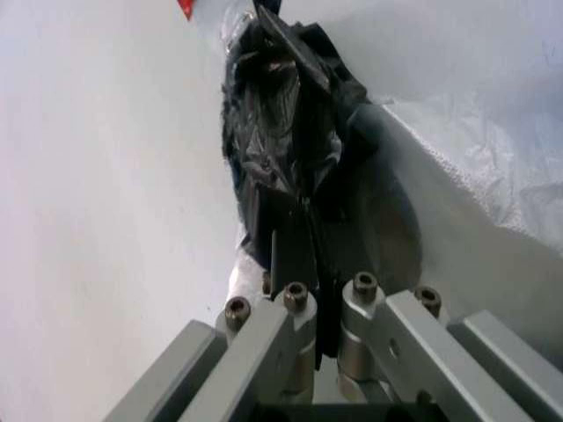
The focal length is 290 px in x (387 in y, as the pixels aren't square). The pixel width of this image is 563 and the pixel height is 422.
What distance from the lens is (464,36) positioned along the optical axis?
13.7cm

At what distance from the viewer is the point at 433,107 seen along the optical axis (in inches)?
5.57

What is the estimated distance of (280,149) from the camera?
0.121 meters

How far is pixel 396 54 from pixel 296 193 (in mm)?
87

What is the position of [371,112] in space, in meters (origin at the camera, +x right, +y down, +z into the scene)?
(0.048, -0.038, 0.146)

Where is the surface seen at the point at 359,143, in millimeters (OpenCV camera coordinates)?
(39, -25, 138)

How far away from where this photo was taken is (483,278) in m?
0.131

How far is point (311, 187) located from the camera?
12.2 cm

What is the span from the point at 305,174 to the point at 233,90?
4.6 cm

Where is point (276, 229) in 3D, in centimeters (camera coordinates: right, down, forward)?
(0.0, 0.5, 11.8)

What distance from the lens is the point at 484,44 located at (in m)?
0.133

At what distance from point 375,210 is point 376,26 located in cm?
7.6

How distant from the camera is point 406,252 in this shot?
0.147 metres

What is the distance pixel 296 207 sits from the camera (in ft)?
0.394

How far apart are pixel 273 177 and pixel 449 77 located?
0.099 meters

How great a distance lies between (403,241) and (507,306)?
49 millimetres

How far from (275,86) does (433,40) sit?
85 mm

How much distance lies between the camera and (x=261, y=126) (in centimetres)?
12.5
